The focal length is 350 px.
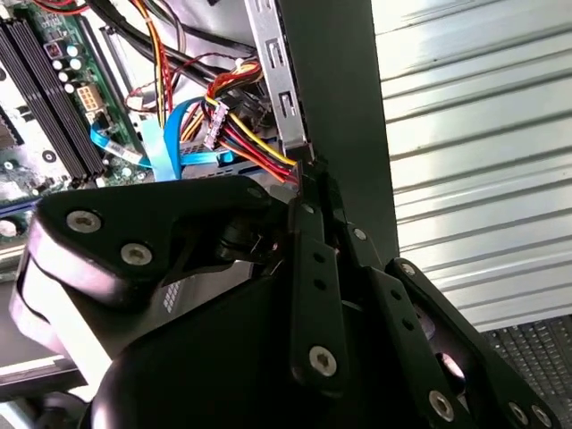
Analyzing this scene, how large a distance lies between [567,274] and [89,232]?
0.554 m

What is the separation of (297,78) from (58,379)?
0.827 ft

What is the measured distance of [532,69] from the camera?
0.320 meters

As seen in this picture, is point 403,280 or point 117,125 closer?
point 403,280

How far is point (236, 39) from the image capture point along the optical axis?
0.296 meters

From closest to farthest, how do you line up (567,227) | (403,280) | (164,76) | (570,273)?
(403,280), (164,76), (567,227), (570,273)

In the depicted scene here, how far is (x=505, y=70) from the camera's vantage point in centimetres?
31.9

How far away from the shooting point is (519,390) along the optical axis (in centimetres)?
8.6

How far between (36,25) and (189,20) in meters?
0.116

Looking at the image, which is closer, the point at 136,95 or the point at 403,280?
the point at 403,280

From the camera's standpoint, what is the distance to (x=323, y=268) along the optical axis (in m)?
0.091

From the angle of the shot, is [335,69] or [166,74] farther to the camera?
[166,74]

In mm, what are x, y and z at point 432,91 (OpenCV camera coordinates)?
(137, -113, 327)

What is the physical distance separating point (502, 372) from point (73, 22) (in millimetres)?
341

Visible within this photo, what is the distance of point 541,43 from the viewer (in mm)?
308

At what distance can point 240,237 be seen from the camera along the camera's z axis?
4.41 inches

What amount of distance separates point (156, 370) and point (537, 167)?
43.3cm

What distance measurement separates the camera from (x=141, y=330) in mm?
74

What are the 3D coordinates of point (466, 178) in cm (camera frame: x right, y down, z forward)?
(19.3, -3.7, 37.5)

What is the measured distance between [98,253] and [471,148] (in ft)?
1.229

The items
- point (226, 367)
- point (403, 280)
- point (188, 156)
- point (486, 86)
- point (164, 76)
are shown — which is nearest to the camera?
point (226, 367)

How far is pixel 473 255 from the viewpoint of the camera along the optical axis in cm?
42.7

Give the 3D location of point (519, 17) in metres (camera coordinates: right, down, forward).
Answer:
(0.199, -0.166, 0.297)
